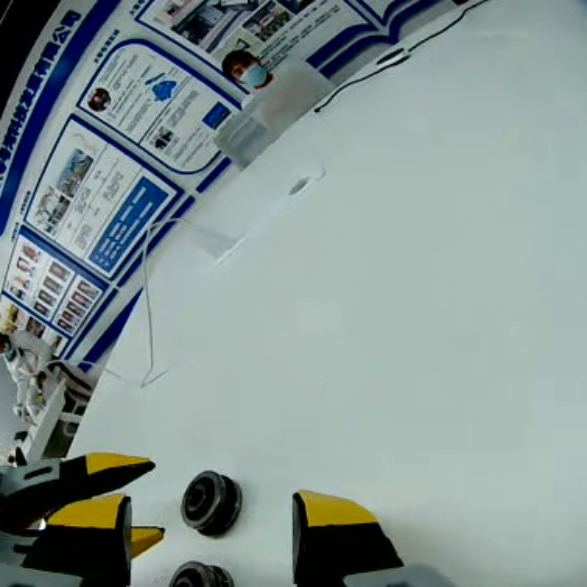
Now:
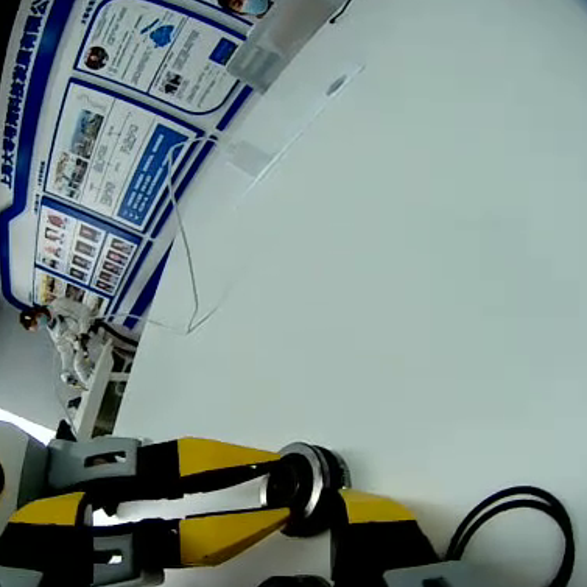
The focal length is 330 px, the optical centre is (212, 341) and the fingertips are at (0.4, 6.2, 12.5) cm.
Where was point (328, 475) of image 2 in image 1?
[227, 493]
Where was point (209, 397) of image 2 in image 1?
[154, 442]
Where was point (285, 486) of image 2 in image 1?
[196, 499]
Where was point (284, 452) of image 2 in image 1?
[199, 476]
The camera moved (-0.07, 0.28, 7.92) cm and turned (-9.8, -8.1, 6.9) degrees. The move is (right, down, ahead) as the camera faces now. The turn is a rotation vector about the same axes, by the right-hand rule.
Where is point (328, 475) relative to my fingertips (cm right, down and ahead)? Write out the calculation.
In image 1: (227, 493)
Lens distortion: large, but it mostly cancels out here
Without the rotation = (227, 493) rotated by (9.8, 8.1, -6.9) degrees = (286, 426)
Shift in y = 426 − 475 = -49 px
Pixels from centre = 426 − 341 = 85 px
Depth = (focal length × move down − pixels from centre × move ahead) ÷ shift = (330 × 0.28 − 85 × 7.92) ÷ (-49) = (92.4 − 673.2) ÷ (-49) = -580.8 ÷ (-49) = 11.9 cm
Right of the camera ≈ 4.7 cm
Down from the camera ≈ 5.4 cm
Offset = (right, down, depth) − fingertips = (4.7, 5.4, 11.9) − (0.4, 6.2, 12.5) = (4.3, -0.8, -0.6) cm
Would closing now pinch that exact spot? maybe
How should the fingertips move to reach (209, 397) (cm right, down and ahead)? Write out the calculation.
In image 1: (154, 442)
Lens distortion: too large to triangulate
Estimated depth ≈ 30.4 cm
Right of the camera = (x − centre x) × depth ÷ focal length = (209 − 212) × 30.4 ÷ 330 = -0.3 cm
Down from the camera = (y − centre y) × depth ÷ focal length = (397 − 341) × 30.4 ÷ 330 = 5.2 cm
Offset = (right, down, depth) − fingertips = (-0.3, 5.2, 30.4) − (0.4, 6.2, 12.5) = (-0.7, -1.0, 17.9) cm
Would closing now pinch that exact spot? no
